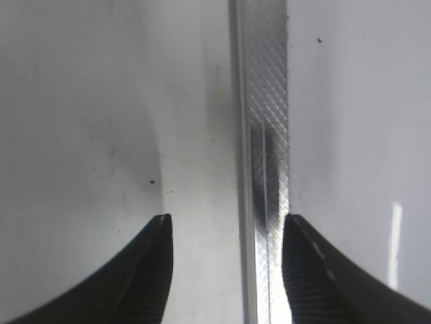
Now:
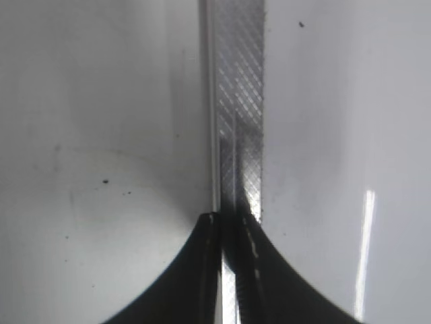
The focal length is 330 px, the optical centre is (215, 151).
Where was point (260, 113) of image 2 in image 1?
[286, 118]
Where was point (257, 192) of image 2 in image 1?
[285, 189]
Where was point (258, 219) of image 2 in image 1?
[285, 215]
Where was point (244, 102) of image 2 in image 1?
[272, 109]
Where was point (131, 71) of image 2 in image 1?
[175, 87]
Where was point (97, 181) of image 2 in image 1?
[145, 182]
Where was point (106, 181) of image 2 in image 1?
[152, 182]
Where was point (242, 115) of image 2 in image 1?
[269, 120]
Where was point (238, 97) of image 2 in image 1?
[266, 105]
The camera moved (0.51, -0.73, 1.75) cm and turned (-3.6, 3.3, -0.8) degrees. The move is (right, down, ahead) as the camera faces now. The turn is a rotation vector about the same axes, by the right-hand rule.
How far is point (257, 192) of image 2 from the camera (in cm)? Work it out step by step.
Match in image 1: (285, 189)
Lens distortion: small
Without the rotation = (285, 189) rotated by (3.6, -3.3, 0.8) degrees = (265, 169)
Shift in y = 169 - 192 = -23 px
Pixels from centre = 169 - 151 = 18 px
Depth = (focal length * move down - pixels from centre * move ahead) / shift = (330 * (-0.73) - 18 * 1.75) / (-23) = (-240.9 - 31.5) / (-23) = -272.4 / (-23) = 11.8 cm
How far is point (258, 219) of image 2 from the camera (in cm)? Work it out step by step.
Match in image 1: (285, 215)
Lens distortion: small
Without the rotation = (285, 215) rotated by (3.6, -3.3, 0.8) degrees = (264, 194)
Shift in y = 194 - 219 = -25 px
Pixels from centre = 194 - 151 = 43 px
Depth = (focal length * move down - pixels from centre * move ahead) / shift = (330 * (-0.73) - 43 * 1.75) / (-25) = (-240.9 - 75.25) / (-25) = -316.15 / (-25) = 12.6 cm
